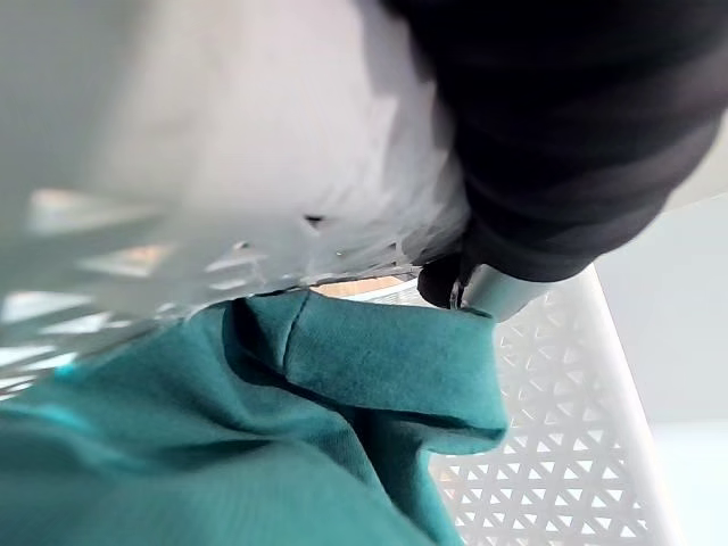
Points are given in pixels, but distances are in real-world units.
The distance separating point (x=370, y=333) and point (x=647, y=115) is roughly sixty-four millimetres.
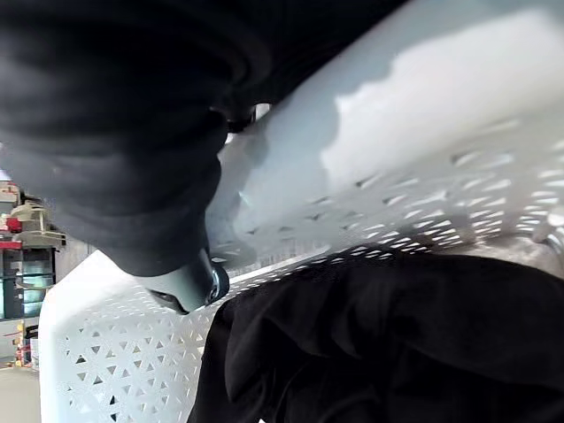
The distance separating point (x=225, y=289) and point (x=110, y=299) is roughly seventy-six millimetres.
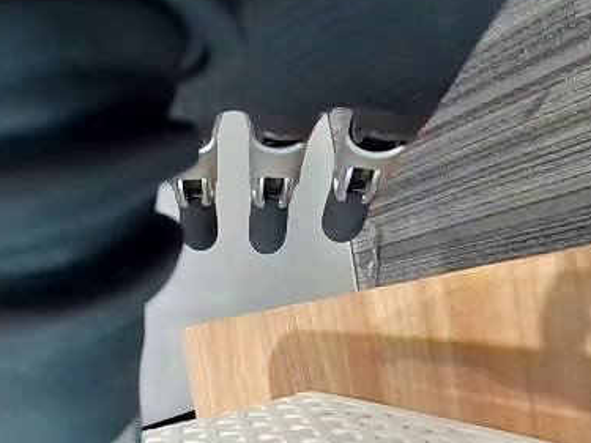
The distance separating point (x=427, y=90) and point (x=259, y=52) is roughly thirty-two millimetres.
